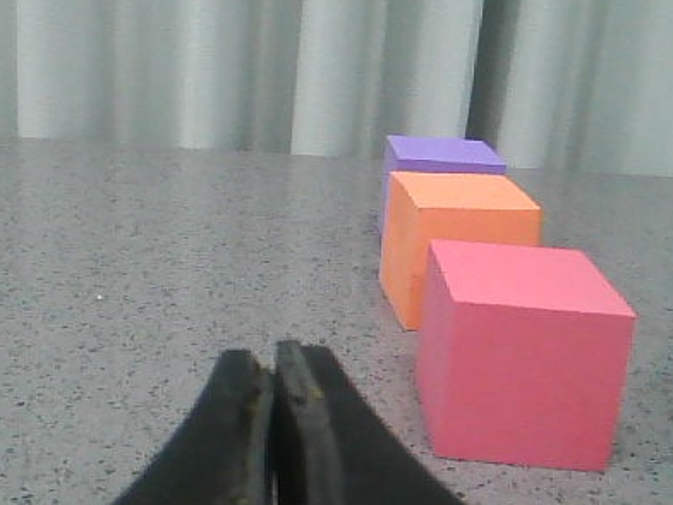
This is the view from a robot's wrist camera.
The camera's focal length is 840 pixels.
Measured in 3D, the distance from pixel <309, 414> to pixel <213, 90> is 62.0 cm.
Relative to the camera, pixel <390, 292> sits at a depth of 42.8 cm.
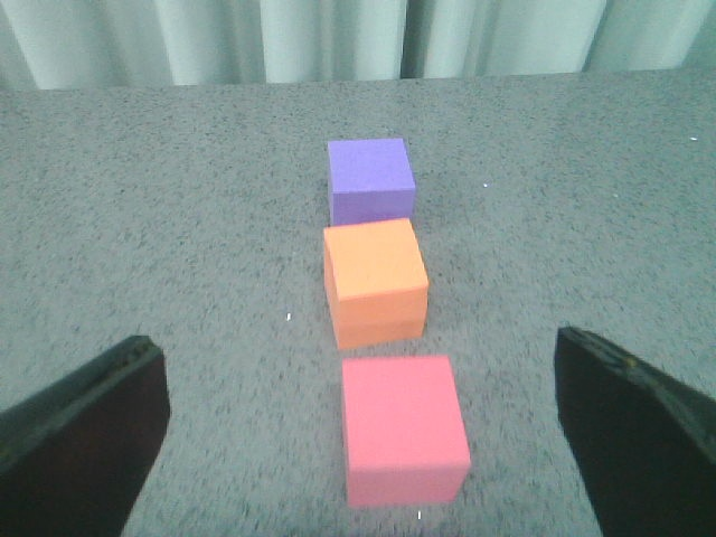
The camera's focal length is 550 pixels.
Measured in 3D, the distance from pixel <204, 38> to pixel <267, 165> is 16.4 cm.
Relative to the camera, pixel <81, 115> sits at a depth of 53.4 cm.
